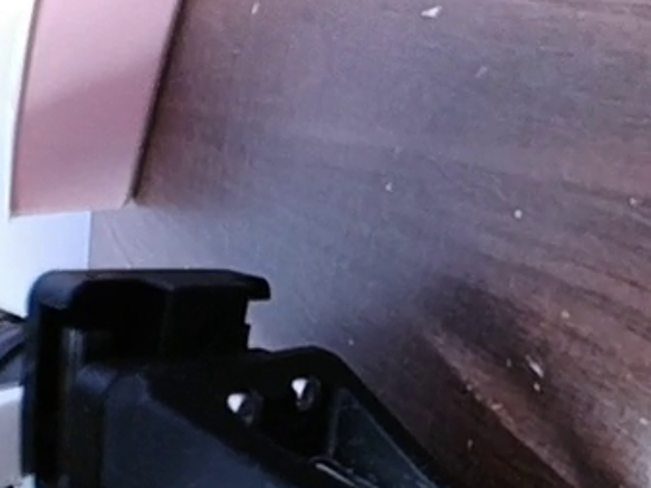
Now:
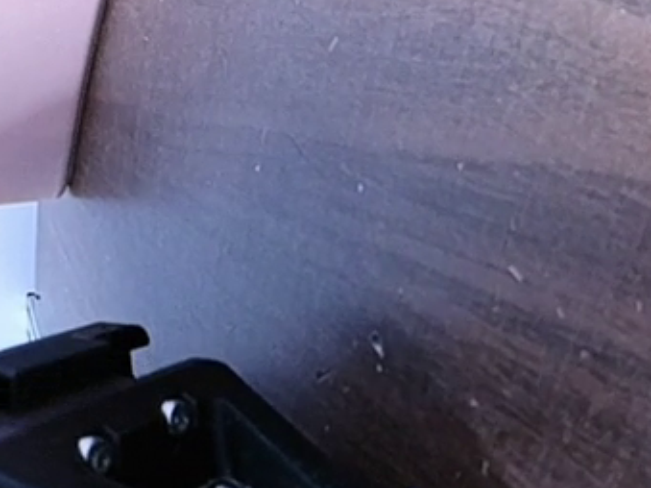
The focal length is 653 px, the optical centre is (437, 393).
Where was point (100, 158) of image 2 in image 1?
[177, 169]
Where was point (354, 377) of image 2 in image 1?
[505, 394]
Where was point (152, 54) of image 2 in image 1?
[245, 67]
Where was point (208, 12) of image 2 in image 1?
[318, 29]
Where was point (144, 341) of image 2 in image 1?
moved
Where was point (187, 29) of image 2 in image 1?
[290, 44]
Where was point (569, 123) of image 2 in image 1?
out of view
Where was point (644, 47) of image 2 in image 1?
out of view
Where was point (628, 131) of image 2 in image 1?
out of view
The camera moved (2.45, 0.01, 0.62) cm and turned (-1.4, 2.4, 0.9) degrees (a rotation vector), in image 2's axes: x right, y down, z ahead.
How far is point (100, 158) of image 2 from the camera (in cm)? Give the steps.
In image 1: (177, 169)
Lens distortion: too large to triangulate
Estimated depth ≈ 28.5 cm
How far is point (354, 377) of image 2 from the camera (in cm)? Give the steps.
In image 1: (505, 394)
Lens distortion: small
With the camera's turn undone = (505, 394) rotated by (1.4, -2.4, -0.9) degrees = (477, 377)
Shift in x = 477 − 354 = 123 px
Pixels from centre = 477 − 437 = 40 px
Depth = (focal length × move right − pixels from centre × move ahead) ÷ shift = (653 × 2.45 − 40 × 0.62) ÷ 123 = (1599.85 − 24.8) ÷ 123 = 1575.05 ÷ 123 = 12.8 cm
